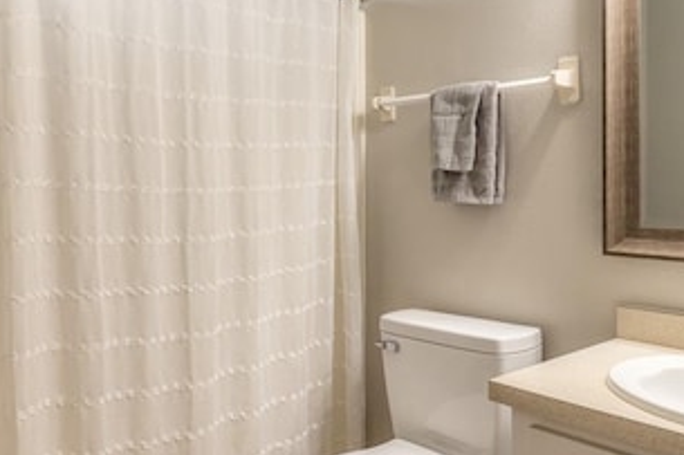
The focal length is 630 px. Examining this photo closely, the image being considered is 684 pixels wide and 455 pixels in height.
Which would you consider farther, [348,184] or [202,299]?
[348,184]

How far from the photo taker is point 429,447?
1.88 meters

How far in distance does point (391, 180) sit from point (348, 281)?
0.38 m

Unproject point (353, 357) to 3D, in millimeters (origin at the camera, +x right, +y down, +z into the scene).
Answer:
(25, 452, 2283)

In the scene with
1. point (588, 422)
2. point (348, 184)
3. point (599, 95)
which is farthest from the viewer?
point (348, 184)

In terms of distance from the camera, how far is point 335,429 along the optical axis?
2.31 m

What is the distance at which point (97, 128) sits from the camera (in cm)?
154

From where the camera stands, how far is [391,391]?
1953mm

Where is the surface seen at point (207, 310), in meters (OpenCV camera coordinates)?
(-0.40, 0.24, 1.80)

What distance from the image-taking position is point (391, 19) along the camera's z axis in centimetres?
218

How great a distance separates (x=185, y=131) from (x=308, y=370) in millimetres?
921

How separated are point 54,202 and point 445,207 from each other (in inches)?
46.8

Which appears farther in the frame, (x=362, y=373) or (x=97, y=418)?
(x=362, y=373)

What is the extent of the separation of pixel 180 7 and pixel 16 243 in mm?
786

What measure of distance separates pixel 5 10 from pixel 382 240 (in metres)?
1.41

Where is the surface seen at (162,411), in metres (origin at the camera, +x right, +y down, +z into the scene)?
(-0.50, 0.50, 1.73)

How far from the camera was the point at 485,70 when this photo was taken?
1936 millimetres

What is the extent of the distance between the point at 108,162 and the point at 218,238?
1.34 feet

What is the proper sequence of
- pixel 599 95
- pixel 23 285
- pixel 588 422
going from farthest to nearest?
1. pixel 599 95
2. pixel 23 285
3. pixel 588 422

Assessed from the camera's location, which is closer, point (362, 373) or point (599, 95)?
point (599, 95)

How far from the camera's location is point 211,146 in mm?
1799

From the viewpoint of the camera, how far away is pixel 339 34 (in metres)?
2.21

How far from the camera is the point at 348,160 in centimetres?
223
